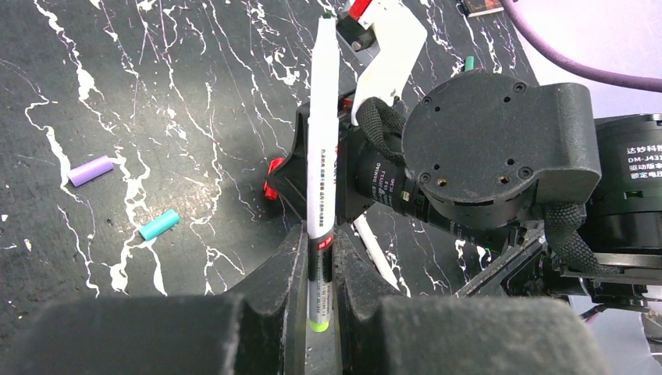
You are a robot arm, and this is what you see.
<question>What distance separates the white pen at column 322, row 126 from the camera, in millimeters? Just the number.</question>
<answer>108</answer>
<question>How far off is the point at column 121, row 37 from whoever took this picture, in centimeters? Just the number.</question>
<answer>29.8</answer>
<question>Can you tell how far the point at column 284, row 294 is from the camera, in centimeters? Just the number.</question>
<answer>7.4</answer>
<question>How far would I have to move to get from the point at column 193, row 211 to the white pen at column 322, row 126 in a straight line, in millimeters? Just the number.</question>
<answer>224</answer>
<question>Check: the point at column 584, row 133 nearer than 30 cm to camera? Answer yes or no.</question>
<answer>yes</answer>
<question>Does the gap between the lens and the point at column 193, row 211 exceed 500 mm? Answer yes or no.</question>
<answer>no</answer>
